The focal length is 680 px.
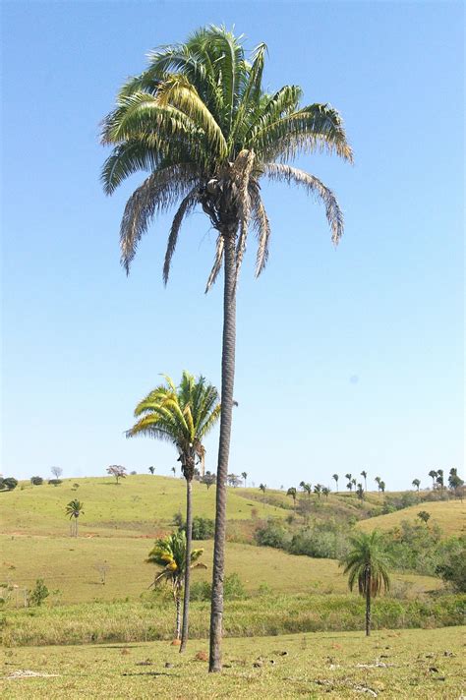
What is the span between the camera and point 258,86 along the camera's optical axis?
18281mm

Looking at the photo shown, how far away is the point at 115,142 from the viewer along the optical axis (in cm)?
1767

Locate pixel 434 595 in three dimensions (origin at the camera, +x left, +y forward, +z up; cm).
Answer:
(-1980, 6656, -2415)

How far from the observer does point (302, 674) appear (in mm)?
18594

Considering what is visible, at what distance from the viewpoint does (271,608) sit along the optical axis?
180 ft

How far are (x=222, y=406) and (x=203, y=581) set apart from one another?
5583 cm

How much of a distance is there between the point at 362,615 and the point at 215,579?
40.6 meters

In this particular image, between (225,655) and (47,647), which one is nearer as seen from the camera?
(225,655)

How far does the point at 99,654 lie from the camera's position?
32.2 metres

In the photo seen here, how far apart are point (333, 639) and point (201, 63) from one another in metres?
36.8

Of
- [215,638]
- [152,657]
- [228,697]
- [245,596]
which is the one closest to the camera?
[228,697]

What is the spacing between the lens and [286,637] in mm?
45656

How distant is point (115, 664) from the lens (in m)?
24.0

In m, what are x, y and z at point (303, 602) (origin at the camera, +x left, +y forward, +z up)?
(-6.04, 58.12, -21.68)

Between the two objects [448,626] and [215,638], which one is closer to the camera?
[215,638]

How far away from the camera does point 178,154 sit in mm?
18547

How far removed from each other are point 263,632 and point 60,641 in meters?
14.3

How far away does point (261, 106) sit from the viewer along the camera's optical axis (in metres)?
18.4

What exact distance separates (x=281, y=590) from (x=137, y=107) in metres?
65.2

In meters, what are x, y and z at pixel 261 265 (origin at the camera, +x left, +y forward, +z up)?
(-0.81, 19.44, 2.42)

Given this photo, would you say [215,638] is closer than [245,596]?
Yes

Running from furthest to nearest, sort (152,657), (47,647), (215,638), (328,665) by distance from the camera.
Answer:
(47,647)
(152,657)
(328,665)
(215,638)

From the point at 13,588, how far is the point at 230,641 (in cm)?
3461
